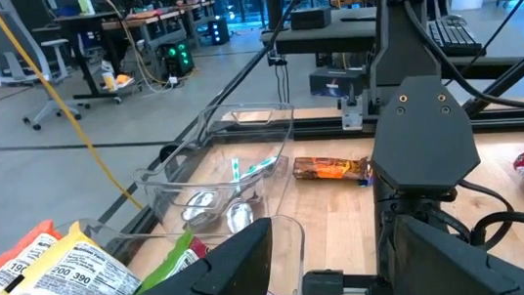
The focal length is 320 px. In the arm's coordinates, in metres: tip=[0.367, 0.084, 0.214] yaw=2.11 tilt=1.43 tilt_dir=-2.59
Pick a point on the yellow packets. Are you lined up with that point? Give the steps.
Yellow packets: pixel (69, 269)
Going straight down, the gripper lands: below the picture
Error right in the picture ≈ -0.207 m
Error up in the picture ≈ 0.095 m
Picture right, in the arm's axes = (cos(yaw), sin(yaw)) = (cos(2.11), sin(2.11)) = (-0.513, 0.858)
Picture up, in the arm's axes = (-sin(yaw), cos(yaw)) = (-0.858, -0.513)
Move = error right × picture right + error up × picture up = -0.207 × (-0.513, 0.858) + 0.095 × (-0.858, -0.513) = (0.025, -0.226) m
New position = tip + move = (0.367, 0.084) + (0.025, -0.226) = (0.392, -0.142) m
Distance to move = √(0.025² + (-0.226)²) = 0.227 m
Lined up (within 0.02 m)? 0.227 ≥ 0.02, so no
